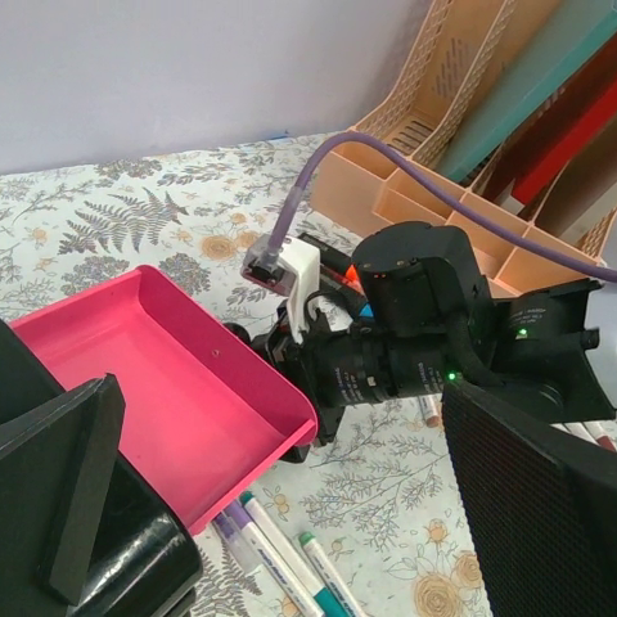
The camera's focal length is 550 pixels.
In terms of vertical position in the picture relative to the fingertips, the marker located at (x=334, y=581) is further down.
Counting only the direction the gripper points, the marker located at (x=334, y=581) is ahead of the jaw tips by 3.2 cm.
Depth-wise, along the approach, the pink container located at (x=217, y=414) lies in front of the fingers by 11.4 cm.
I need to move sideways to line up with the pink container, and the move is 4.6 cm to the left.
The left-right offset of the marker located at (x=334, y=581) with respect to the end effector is 3.9 cm to the right.
